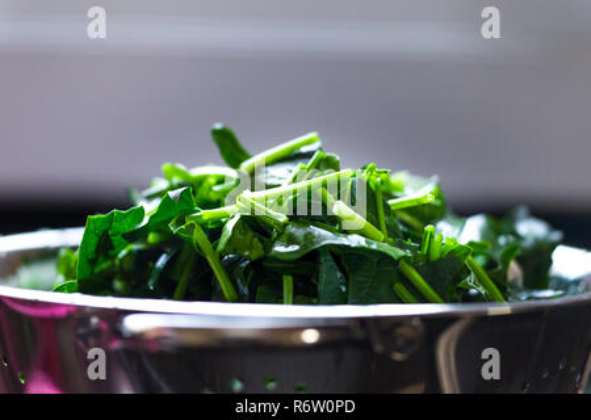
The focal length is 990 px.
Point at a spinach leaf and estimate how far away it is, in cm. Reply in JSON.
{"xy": [330, 280], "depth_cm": 38.2}
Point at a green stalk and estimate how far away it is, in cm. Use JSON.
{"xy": [297, 185], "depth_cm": 40.7}
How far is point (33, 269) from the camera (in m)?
0.508
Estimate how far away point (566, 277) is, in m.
0.492
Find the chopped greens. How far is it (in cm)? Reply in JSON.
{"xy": [306, 238], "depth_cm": 38.5}
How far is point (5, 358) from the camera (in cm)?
38.2
